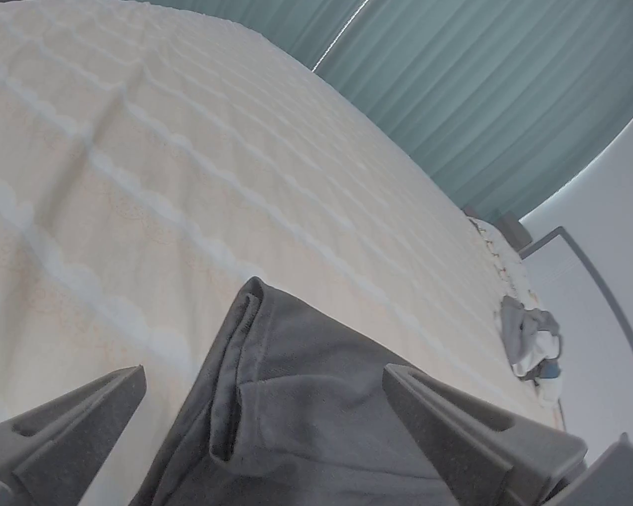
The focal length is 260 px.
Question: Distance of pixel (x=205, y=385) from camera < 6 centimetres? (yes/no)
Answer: No

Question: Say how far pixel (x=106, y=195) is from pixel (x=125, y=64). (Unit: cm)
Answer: approx 22.0 centimetres

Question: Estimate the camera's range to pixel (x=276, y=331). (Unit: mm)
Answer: Roughly 146 millimetres from the viewpoint.

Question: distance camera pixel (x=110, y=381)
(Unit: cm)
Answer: Depth: 6.4 centimetres.

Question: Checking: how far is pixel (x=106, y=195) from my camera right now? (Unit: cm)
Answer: Estimated at 12.9 centimetres.

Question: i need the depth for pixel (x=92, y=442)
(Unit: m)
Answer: 0.044 metres from the camera.

